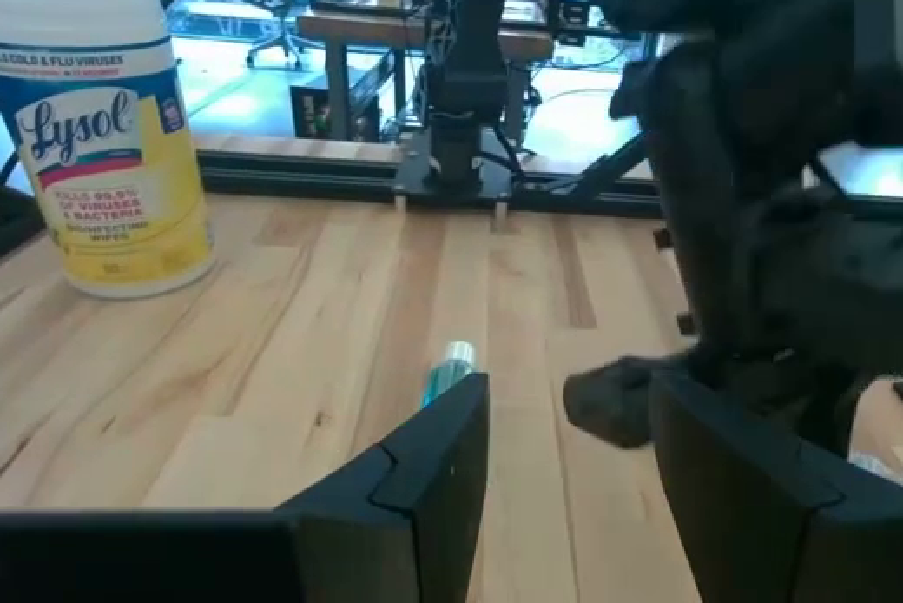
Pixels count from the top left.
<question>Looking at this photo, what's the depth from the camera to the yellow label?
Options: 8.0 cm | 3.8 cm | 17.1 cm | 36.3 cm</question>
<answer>36.3 cm</answer>
